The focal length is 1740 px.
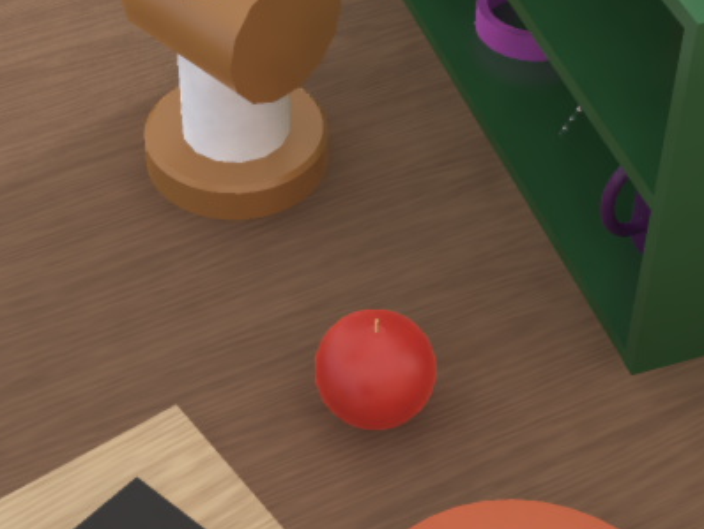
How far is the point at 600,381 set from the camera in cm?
118.7

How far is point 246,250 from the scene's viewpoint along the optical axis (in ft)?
4.167

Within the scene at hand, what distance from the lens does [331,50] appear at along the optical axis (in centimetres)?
143.4

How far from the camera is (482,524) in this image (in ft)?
3.561

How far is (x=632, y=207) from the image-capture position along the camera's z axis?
128.8cm

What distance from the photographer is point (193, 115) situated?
4.156 ft

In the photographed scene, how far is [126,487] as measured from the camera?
1112 mm

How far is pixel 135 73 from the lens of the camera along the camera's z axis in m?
1.411
